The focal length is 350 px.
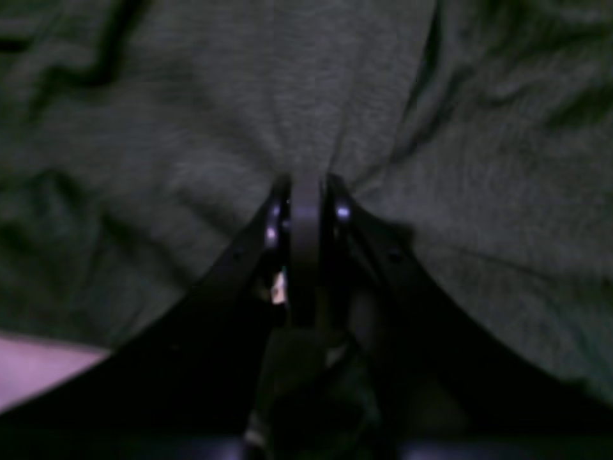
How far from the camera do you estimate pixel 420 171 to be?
13.4cm

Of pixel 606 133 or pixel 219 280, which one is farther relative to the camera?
pixel 606 133

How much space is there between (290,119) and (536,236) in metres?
0.106

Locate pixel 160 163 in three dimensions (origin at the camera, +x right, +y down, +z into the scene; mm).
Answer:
(-63, -29, 152)

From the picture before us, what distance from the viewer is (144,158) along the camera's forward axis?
0.501 ft

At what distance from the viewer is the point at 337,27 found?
130mm

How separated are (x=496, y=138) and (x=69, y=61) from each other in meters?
0.175

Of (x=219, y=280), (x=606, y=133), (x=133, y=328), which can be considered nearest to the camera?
(x=219, y=280)

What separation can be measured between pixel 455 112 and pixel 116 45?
138 millimetres

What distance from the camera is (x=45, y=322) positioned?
176 millimetres

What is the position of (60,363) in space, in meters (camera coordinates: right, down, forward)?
(-0.125, 0.068, 0.181)

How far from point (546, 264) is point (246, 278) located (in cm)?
12.2

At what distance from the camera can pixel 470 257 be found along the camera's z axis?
0.135 metres

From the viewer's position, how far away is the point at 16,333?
181mm

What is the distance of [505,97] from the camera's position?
0.125 m

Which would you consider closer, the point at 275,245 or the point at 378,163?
the point at 275,245

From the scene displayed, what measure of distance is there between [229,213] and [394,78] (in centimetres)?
8.5

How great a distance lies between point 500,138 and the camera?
0.128m

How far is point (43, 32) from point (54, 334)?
5.46 inches

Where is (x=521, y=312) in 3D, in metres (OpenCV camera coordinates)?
(0.085, 0.032, 0.135)

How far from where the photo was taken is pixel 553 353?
136mm

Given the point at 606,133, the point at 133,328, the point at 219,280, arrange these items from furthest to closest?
the point at 133,328 → the point at 606,133 → the point at 219,280

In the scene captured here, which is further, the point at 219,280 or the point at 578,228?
the point at 578,228
